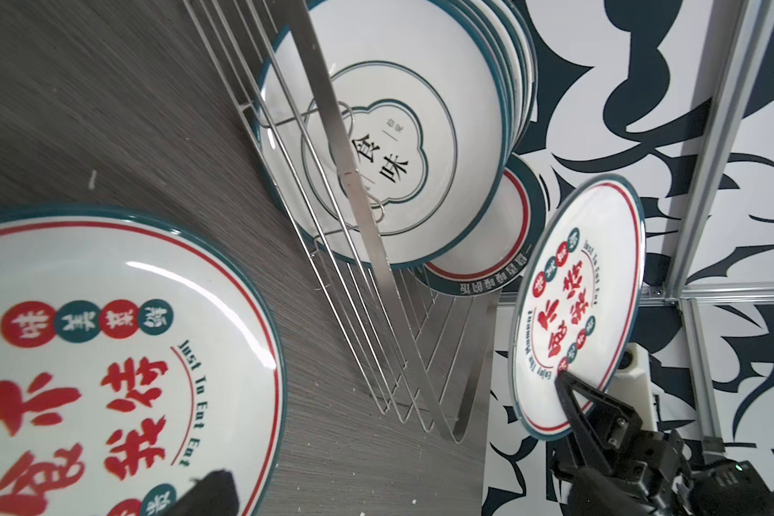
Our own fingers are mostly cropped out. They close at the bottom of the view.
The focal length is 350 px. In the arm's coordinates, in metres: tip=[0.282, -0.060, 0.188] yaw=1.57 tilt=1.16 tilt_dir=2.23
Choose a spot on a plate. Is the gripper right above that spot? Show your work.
Plate: at (575, 311)
Going straight down, the gripper lands at: (109, 428)
Gap right in the image: about 0.251 m
Gap up in the image: about 0.062 m
Image right, in the arm's axes = (cos(yaw), sin(yaw)) = (cos(1.57), sin(1.57)) = (0.001, 1.000)
Image up, in the arm's axes = (-sin(yaw), cos(yaw)) = (-1.000, 0.001)
Move = gap right * image right + gap up * image up = 0.251 * (0.001, 1.000) + 0.062 * (-1.000, 0.001) = (-0.062, 0.251) m
New position = tip + move = (0.282, -0.060) + (-0.062, 0.251) = (0.220, 0.191) m
Length of the move = sqrt((-0.062)^2 + 0.251^2) = 0.259 m
Lined up (within 0.02 m)? 0.259 >= 0.02, so no
